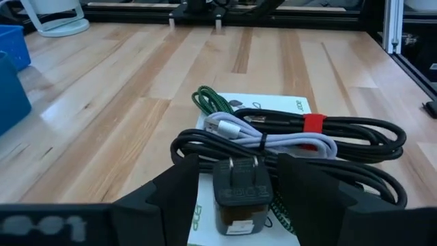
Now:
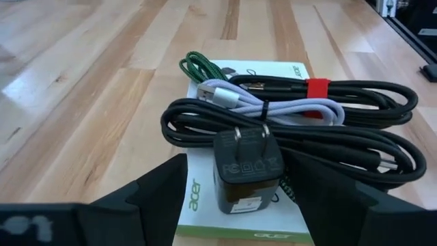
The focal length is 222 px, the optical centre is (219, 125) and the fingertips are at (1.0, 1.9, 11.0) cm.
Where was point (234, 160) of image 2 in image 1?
[228, 186]
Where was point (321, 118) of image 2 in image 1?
[316, 150]
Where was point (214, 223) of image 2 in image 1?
[212, 243]
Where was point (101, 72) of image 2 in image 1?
[123, 100]
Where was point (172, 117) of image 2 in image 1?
[180, 145]
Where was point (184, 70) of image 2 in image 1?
[196, 102]
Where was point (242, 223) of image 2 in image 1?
[237, 244]
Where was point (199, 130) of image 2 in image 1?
[204, 157]
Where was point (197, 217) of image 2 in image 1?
[197, 236]
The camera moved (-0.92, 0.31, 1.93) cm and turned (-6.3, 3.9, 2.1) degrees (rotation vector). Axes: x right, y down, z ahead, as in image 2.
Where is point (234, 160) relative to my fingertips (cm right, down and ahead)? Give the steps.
In image 1: (228, 186)
Lens distortion: small
With the camera's turn undone = (228, 186) rotated by (6.3, -3.9, -2.1) degrees = (215, 160)
Parallax in x = 215 − 234 = -19 px
Pixels from centre = 215 − 219 = -4 px
Depth = (focal length × move right − pixels from centre × move ahead) / parallax = (222 × (-0.92) − (-4) × 1.93) / (-19) = (-204.24 − (-7.72)) / (-19) = -196.52 / (-19) = 10.3 cm
Right of the camera = (x − centre x) × depth / focal length = (234 − 219) × 10.3 / 222 = 0.7 cm
Down from the camera = (y − centre y) × depth / focal length = (160 − 125) × 10.3 / 222 = 1.6 cm
From the fingertips = (right, down, depth) − fingertips = (0.7, 1.6, 10.3) − (1.0, 1.9, 11.0) = (-0.3, -0.3, -0.7) cm
Between the fingers? yes
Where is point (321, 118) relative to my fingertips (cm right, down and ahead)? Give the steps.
In image 1: (316, 150)
Lens distortion: small
With the camera's turn undone = (316, 150) rotated by (6.3, -3.9, -2.1) degrees = (298, 122)
Parallax in x = 298 − 321 = -23 px
Pixels from centre = 298 − 219 = 79 px
Depth = (focal length × move right − pixels from centre × move ahead) / parallax = (222 × (-0.92) − 79 × 1.93) / (-23) = (-204.24 − 152.47) / (-23) = -356.71 / (-23) = 15.5 cm
Right of the camera = (x − centre x) × depth / focal length = (321 − 219) × 15.5 / 222 = 7.1 cm
Down from the camera = (y − centre y) × depth / focal length = (118 − 125) × 15.5 / 222 = -0.5 cm
From the fingertips = (right, down, depth) − fingertips = (7.1, -0.5, 15.5) − (1.0, 1.9, 11.0) = (6.1, -2.4, 4.5) cm
Between the fingers? no
